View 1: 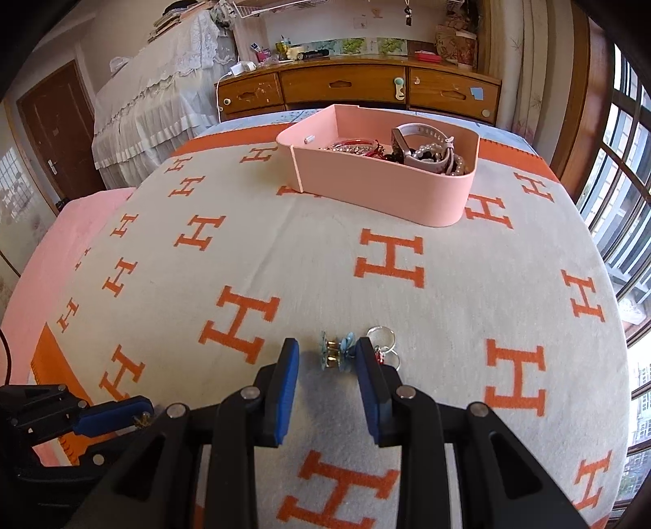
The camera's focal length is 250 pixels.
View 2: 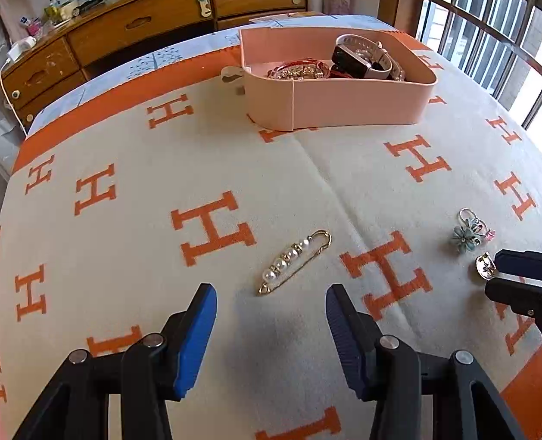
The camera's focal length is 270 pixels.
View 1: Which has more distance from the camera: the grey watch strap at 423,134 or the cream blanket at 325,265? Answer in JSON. {"estimate": "grey watch strap"}
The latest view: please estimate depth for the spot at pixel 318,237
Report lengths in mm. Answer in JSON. {"estimate_mm": 161}
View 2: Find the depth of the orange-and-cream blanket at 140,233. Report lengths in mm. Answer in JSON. {"estimate_mm": 170}
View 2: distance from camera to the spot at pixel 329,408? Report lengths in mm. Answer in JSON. {"estimate_mm": 112}
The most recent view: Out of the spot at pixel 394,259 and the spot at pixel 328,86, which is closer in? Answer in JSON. {"estimate": "spot at pixel 394,259"}
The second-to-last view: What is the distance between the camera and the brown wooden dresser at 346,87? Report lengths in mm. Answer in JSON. {"estimate_mm": 722}
